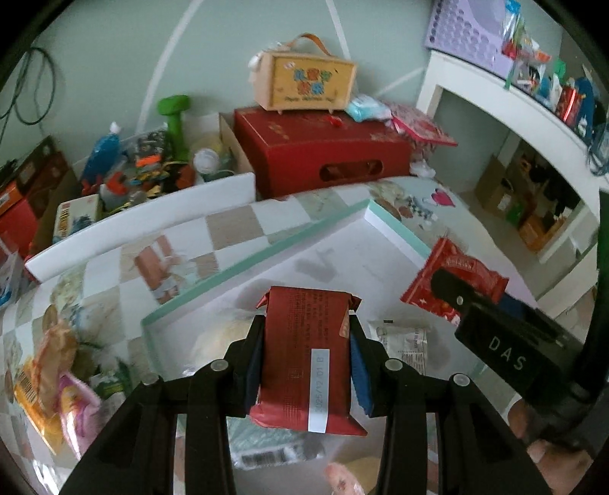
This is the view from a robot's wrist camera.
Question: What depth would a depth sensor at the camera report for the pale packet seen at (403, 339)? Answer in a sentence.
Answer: Along the camera's viewing axis, the pale packet seen at (403, 339) is 7.4 inches out.

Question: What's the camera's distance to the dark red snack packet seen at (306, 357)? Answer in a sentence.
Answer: Looking through the camera, the dark red snack packet seen at (306, 357) is about 3.8 inches away.

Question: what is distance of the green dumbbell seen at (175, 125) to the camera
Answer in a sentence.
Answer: The estimated depth of the green dumbbell seen at (175, 125) from the camera is 14.9 inches.

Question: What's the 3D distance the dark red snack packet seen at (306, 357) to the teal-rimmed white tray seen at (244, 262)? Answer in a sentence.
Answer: distance from the dark red snack packet seen at (306, 357) to the teal-rimmed white tray seen at (244, 262) is roughly 5.5 inches

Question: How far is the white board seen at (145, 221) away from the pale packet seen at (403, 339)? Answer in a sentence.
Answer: A straight line from the white board seen at (145, 221) to the pale packet seen at (403, 339) would be 12.7 inches long.

